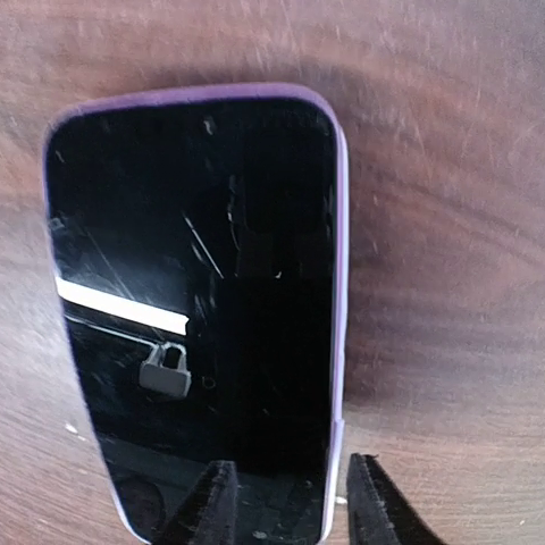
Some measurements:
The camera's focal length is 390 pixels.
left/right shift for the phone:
20 millimeters to the left
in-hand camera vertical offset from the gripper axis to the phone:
68 millimeters up
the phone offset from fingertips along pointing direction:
20 millimeters
